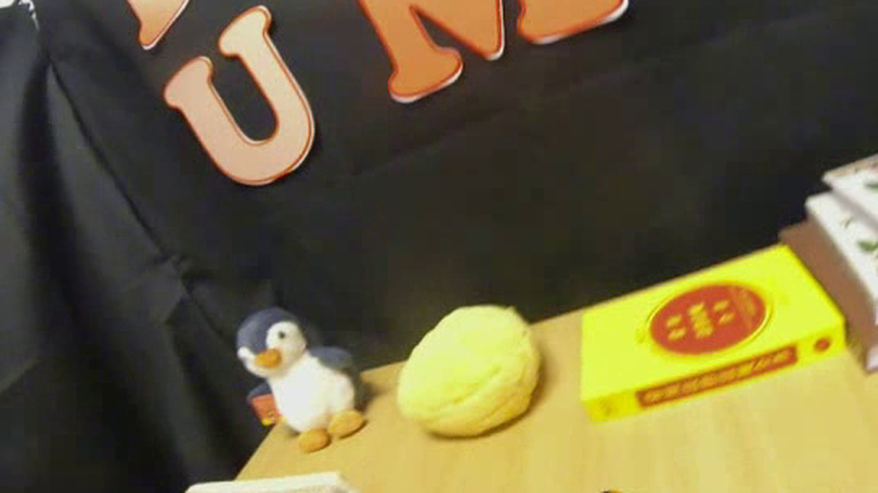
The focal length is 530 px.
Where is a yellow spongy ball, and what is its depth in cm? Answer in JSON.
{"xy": [473, 368], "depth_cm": 52.4}
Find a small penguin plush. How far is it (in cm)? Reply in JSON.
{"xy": [314, 381], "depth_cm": 68.0}
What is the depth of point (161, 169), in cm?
94.2
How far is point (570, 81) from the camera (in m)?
0.628
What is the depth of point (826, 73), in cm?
50.4
